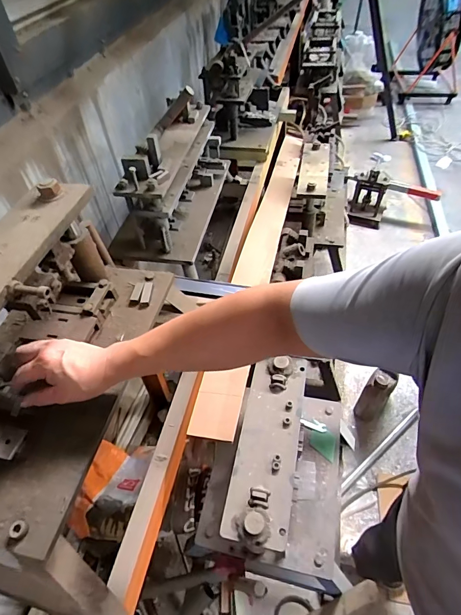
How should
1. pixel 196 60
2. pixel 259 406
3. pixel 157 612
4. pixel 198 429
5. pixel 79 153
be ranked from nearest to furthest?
1. pixel 198 429
2. pixel 259 406
3. pixel 79 153
4. pixel 157 612
5. pixel 196 60

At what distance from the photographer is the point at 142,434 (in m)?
1.505

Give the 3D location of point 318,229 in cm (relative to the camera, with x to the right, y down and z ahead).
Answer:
(35.5, -31.4, 150.2)

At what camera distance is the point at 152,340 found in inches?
19.16

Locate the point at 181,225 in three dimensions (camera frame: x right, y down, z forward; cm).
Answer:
(-13.7, -22.9, 104.4)

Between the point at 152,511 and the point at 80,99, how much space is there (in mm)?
1094

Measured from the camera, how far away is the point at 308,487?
2.892 ft

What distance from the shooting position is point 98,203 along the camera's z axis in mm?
1166

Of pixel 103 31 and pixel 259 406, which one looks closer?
pixel 259 406

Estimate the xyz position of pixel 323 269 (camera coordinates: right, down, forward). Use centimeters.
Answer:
(58.4, -24.0, 236.5)

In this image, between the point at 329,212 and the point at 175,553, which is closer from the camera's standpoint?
the point at 175,553

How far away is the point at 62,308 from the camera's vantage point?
64.8 centimetres

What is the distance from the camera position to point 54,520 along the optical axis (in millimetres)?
453

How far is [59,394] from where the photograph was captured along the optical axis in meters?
0.498

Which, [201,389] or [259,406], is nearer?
[201,389]

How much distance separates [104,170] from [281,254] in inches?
24.55

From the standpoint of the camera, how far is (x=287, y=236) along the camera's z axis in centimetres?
112.4

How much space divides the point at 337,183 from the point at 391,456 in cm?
137.1

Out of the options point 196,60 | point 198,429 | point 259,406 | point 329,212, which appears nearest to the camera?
point 198,429

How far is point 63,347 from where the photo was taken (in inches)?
19.93

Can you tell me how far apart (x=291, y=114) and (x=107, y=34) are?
2.764 ft

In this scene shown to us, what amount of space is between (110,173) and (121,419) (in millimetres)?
915

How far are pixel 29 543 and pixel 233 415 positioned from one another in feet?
1.219
